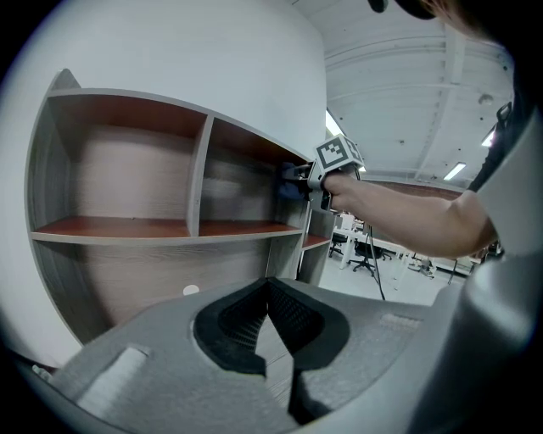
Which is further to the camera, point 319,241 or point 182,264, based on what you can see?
point 319,241

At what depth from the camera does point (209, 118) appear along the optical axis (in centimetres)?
17.0

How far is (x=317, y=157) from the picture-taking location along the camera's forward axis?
24.2 centimetres

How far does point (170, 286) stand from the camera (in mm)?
279

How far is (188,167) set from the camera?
26.8cm

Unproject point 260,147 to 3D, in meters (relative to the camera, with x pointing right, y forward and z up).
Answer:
(-0.027, 0.302, 0.171)

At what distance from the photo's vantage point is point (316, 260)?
62.4 cm

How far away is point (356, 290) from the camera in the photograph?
1683 mm

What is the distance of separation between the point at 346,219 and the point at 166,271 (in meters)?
2.78

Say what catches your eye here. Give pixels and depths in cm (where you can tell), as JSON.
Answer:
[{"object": "cloth", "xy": [286, 188], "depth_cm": 34.5}, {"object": "shelf", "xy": [127, 229]}]

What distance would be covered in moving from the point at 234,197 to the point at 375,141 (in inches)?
148.97

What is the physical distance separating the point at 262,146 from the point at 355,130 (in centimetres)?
326.6

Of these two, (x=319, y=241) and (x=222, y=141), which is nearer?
(x=222, y=141)

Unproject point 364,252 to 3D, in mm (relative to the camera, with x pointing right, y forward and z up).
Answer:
(1928, 2239, -764)

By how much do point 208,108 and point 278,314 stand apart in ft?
1.46

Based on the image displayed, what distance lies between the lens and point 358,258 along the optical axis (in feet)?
9.10

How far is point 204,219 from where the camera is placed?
12.82 inches

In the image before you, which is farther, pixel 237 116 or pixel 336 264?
pixel 336 264
